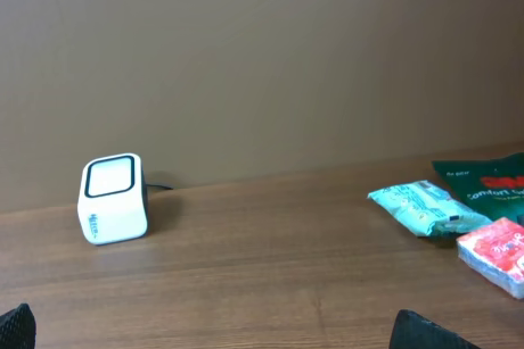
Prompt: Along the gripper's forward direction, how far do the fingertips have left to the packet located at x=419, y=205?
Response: Roughly 30cm ahead of the tips.

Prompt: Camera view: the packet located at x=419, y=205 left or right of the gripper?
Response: Right!

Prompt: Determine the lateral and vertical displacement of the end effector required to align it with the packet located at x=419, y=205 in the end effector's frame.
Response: It's 23cm to the right and 11cm down.

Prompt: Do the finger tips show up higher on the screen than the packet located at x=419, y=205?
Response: No.

